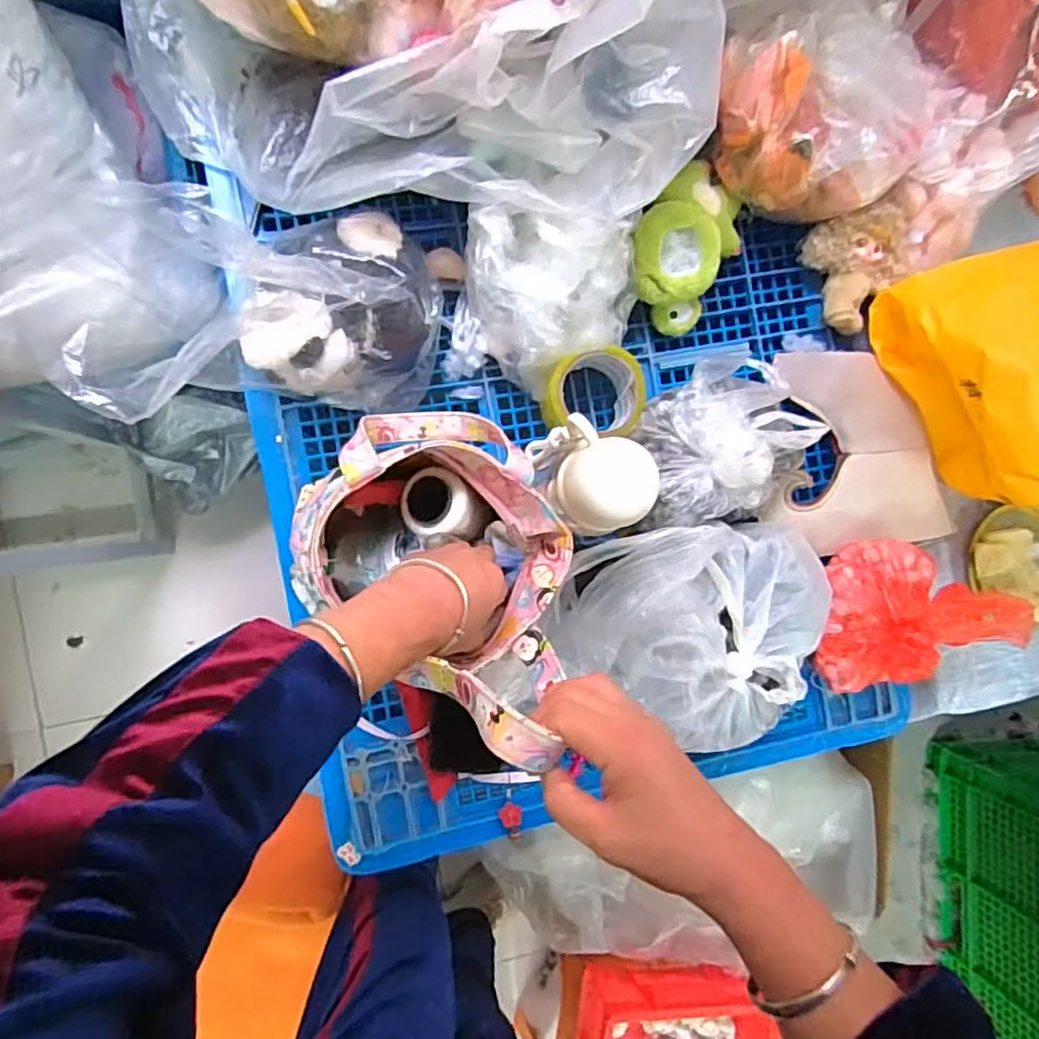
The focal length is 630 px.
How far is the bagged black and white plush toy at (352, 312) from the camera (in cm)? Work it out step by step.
Opposite edges: (365, 210), (365, 413)
Actual size ≈ 19.0 cm
Size in the image = 413 − 210 = 203 px
Distance from the camera = focal length × actual size ÷ size in the image = 630 × 19.0 ÷ 203 = 59.0 cm
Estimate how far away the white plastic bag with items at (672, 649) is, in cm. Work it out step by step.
Opposite edges: (543, 626), (826, 626)
Actual size ≈ 26.6 cm
Size in the image = 826 − 543 = 283 px
Distance from the camera = focal length × actual size ÷ size in the image = 630 × 26.6 ÷ 283 = 59.2 cm
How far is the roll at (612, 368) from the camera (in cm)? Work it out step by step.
Opposite edges: (539, 399), (646, 399)
Actual size ≈ 11.1 cm
Size in the image = 646 − 539 = 107 px
Distance from the camera = focal length × actual size ÷ size in the image = 630 × 11.1 ÷ 107 = 65.4 cm
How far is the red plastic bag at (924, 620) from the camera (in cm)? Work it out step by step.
Opposite edges: (815, 654), (1036, 622)
Actual size ≈ 23.5 cm
Size in the image = √((1036 − 815)² + (654 − 622)²) = 223 px
Distance from the camera = focal length × actual size ÷ size in the image = 630 × 23.5 ÷ 223 = 66.4 cm
